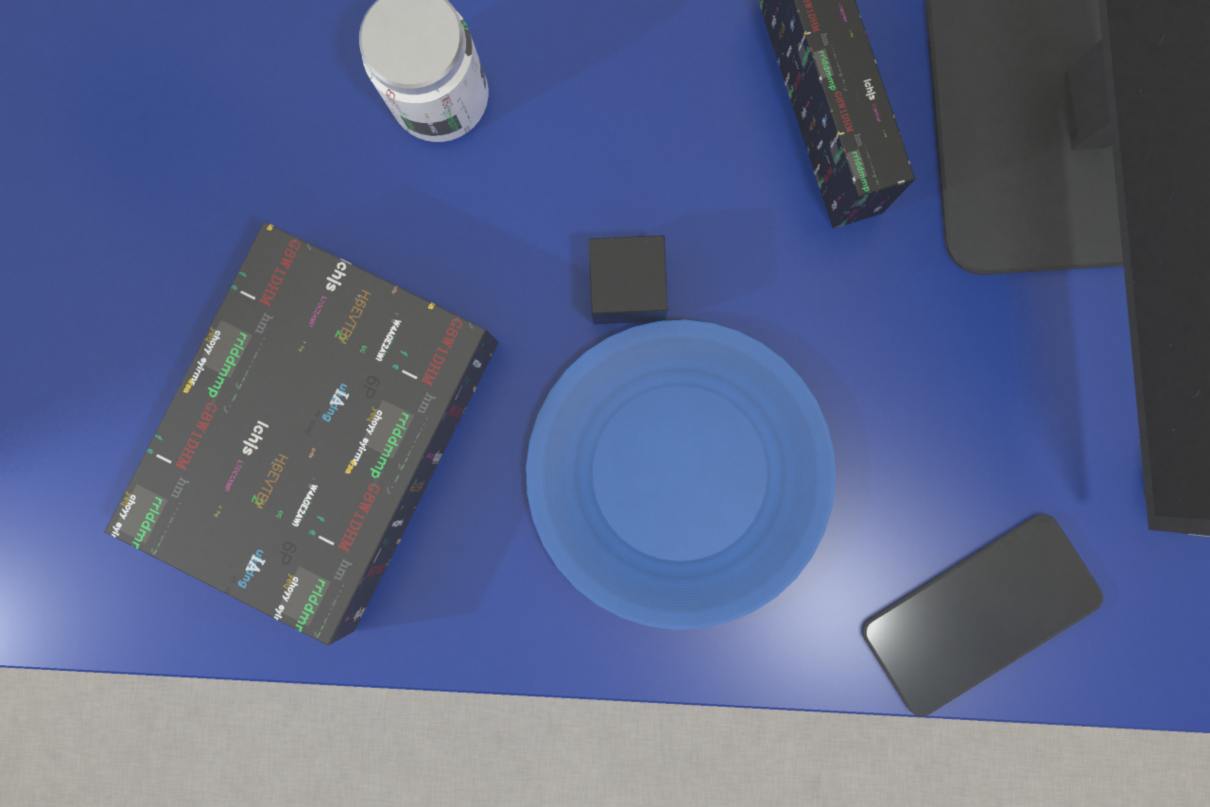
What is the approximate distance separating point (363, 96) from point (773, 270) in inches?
12.59

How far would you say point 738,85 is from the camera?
76.6cm

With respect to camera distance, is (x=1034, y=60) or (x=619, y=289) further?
(x=1034, y=60)

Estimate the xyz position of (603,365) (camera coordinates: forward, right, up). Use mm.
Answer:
(740, -1, 26)

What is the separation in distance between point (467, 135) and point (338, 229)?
0.114 m

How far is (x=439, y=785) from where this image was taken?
5.441ft

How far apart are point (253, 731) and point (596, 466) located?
1170mm

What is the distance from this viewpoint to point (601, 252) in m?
0.709

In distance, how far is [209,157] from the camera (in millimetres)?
771

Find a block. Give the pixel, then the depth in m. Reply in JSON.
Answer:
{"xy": [628, 280], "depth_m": 0.707}

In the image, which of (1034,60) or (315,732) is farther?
(315,732)

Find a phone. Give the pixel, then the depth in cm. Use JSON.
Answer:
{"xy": [982, 614], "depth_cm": 72.8}

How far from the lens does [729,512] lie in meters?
0.741

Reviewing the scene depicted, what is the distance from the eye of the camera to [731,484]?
74.2 centimetres

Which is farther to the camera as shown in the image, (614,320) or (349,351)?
(614,320)

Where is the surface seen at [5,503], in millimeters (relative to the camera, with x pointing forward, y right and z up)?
(757, -424, -70)

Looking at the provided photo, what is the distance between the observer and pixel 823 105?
685 millimetres

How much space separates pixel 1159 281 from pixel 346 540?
51.3cm

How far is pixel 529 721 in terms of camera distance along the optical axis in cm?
166.2
